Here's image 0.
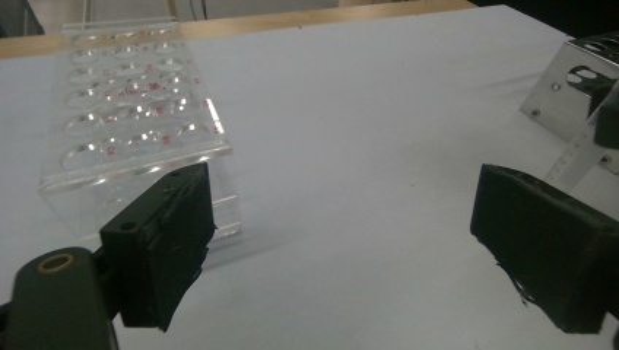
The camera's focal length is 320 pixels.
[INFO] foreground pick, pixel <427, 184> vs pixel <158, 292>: pixel <158, 292>
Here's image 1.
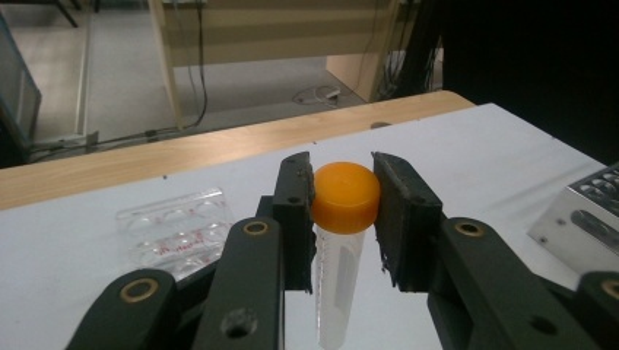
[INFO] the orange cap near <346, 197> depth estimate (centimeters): 9.6
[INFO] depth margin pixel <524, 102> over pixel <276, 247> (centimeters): 104.1
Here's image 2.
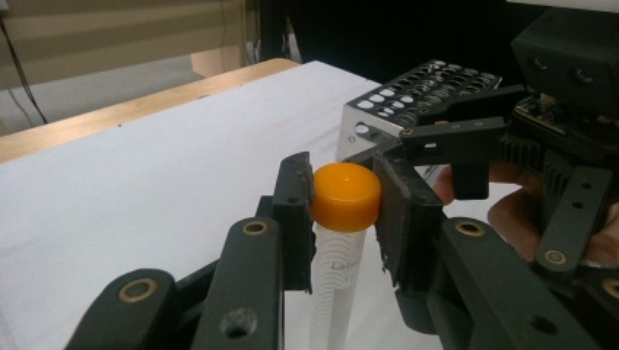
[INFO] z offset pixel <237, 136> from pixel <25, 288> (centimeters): 17.9
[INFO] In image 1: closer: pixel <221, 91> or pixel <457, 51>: pixel <457, 51>
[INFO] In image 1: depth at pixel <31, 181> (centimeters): 36.6
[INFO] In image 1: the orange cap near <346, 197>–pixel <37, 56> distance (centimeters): 283.8
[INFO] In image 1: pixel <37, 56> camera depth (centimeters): 210.8
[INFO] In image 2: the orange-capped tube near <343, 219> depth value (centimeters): 9.3
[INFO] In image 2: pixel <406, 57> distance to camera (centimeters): 108.4
